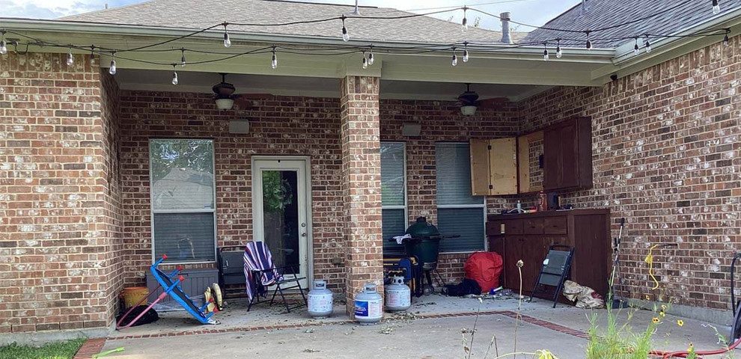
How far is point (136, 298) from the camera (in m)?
7.152
